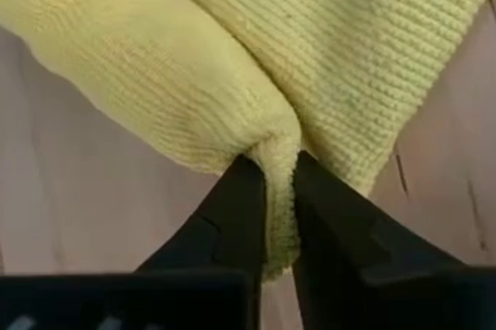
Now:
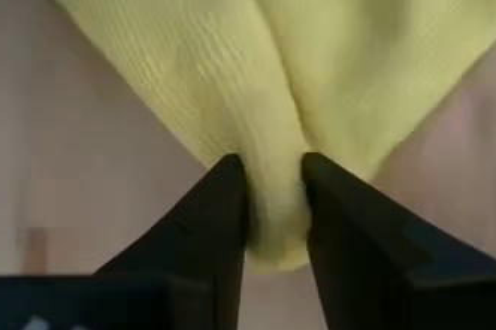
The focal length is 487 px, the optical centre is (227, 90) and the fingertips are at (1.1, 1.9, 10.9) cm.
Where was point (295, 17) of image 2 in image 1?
[257, 0]
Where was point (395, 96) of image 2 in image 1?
[395, 61]
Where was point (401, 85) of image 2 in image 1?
[400, 47]
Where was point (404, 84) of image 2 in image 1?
[403, 44]
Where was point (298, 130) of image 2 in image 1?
[294, 124]
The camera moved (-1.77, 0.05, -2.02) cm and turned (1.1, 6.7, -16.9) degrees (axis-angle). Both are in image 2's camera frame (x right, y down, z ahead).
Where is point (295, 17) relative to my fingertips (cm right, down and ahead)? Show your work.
In image 1: (257, 0)
Lens distortion: small
Without the rotation = (257, 0) rotated by (-1.1, -6.7, 16.9) degrees = (224, 14)
Shift in x = 224 − 295 = -71 px
Pixels from centre = 224 − 227 = -3 px
Depth = (focal length × move right − pixels from centre × move ahead) ÷ shift = (487 × (-1.77) − (-3) × (-2.02)) ÷ (-71) = (-861.99 − 6.06) ÷ (-71) = -868.05 ÷ (-71) = 12.2 cm
Right of the camera = (x − centre x) × depth ÷ focal length = (295 − 227) × 12.2 ÷ 487 = 1.7 cm
Down from the camera = (y − centre y) × depth ÷ focal length = (17 − 90) × 12.2 ÷ 487 = -1.8 cm
Offset = (right, down, depth) − fingertips = (1.7, -1.8, 12.2) − (1.1, 1.9, 10.9) = (0.6, -3.7, 1.3) cm
Between the fingers? no
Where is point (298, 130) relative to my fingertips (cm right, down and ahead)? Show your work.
In image 1: (294, 124)
Lens distortion: small
Without the rotation = (294, 124) rotated by (-1.1, -6.7, 16.9) degrees = (223, 143)
Shift in x = 223 − 298 = -75 px
Pixels from centre = 223 − 227 = -4 px
Depth = (focal length × move right − pixels from centre × move ahead) ÷ shift = (487 × (-1.77) − (-4) × (-2.02)) ÷ (-75) = (-861.99 − 8.08) ÷ (-75) = -870.07 ÷ (-75) = 11.6 cm
Right of the camera = (x − centre x) × depth ÷ focal length = (298 − 227) × 11.6 ÷ 487 = 1.7 cm
Down from the camera = (y − centre y) × depth ÷ focal length = (130 − 90) × 11.6 ÷ 487 = 1.0 cm
Offset = (right, down, depth) − fingertips = (1.7, 1.0, 11.6) − (1.1, 1.9, 10.9) = (0.6, -0.9, 0.7) cm
Between the fingers? maybe
